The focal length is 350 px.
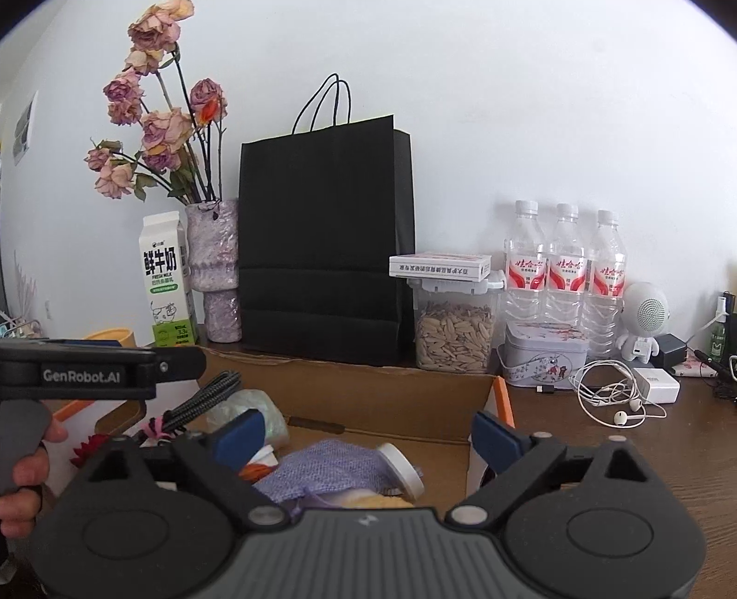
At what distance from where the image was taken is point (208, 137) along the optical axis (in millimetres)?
432

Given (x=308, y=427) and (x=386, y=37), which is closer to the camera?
(x=308, y=427)

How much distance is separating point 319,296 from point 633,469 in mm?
432

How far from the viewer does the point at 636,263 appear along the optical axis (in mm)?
412

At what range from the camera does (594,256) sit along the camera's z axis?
1.330 feet

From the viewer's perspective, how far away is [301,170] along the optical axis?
44.7cm

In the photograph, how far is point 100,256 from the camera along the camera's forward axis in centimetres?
80.2

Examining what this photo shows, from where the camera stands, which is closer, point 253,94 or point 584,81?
point 584,81

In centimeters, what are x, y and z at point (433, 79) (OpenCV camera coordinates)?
(9.9, -34.6, 45.2)

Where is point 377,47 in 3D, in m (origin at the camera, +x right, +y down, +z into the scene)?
(0.014, -0.423, 0.463)

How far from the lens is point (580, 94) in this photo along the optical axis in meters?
0.38

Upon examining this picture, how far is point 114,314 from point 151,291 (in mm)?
521

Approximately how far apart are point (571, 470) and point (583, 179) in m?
0.49

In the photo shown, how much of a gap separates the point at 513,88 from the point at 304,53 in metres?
0.36

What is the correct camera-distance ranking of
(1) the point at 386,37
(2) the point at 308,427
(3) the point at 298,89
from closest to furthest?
1. (2) the point at 308,427
2. (1) the point at 386,37
3. (3) the point at 298,89

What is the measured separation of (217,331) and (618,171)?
69.7cm

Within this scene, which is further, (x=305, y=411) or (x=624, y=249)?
(x=624, y=249)

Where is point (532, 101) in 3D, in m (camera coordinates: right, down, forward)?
(0.242, -0.304, 0.415)

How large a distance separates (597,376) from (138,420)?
0.53 m

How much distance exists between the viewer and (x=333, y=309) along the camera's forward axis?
1.520ft

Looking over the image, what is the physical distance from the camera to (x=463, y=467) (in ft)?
0.80

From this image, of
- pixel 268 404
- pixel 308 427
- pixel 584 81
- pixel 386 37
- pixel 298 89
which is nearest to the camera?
pixel 268 404

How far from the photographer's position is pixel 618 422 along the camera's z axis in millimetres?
272
